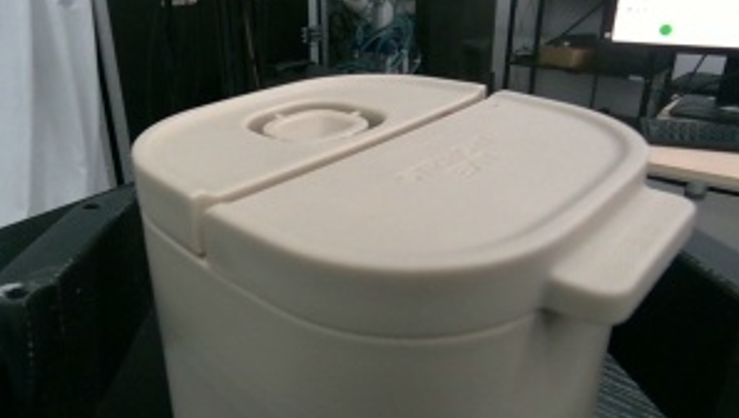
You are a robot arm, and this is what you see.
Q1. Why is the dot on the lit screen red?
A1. The dot on the screen is green, not red.

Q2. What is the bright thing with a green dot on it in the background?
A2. It is a monitor screen.

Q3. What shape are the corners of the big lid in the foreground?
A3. The corners are rounded.

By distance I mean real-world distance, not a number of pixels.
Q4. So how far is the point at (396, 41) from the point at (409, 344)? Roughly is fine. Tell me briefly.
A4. Close to 8 feet.

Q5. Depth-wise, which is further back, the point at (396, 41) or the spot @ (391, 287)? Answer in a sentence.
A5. The point at (396, 41) is farther.

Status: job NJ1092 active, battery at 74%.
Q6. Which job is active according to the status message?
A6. NJ1092

